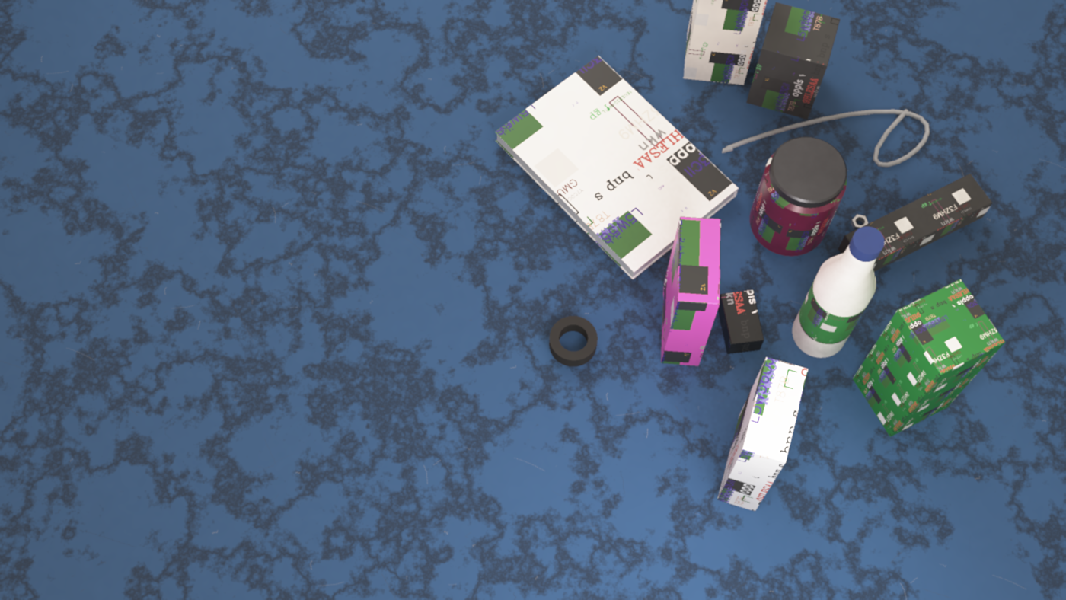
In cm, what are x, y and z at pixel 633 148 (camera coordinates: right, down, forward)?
(11.8, -17.7, 155.2)

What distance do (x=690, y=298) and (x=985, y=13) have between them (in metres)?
0.65

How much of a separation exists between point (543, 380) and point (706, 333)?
0.19 meters

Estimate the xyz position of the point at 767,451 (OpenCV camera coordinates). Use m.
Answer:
(0.220, 0.142, 1.241)

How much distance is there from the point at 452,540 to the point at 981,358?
563 mm

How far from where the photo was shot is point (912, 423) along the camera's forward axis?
4.681 ft

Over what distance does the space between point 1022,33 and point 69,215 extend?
1.18m

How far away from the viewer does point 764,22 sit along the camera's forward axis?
1.65 m

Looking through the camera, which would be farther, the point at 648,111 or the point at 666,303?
the point at 648,111

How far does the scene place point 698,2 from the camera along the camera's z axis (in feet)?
4.86

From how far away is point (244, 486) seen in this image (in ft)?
4.61

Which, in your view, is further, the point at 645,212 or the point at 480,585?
the point at 645,212

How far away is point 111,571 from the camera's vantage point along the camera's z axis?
1366mm

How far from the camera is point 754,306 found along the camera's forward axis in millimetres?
1460

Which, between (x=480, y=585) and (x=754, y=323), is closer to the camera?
(x=480, y=585)

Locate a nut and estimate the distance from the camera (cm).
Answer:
(859, 218), 153.6 cm

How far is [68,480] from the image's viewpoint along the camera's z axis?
4.607 feet

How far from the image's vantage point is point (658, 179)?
1.54m
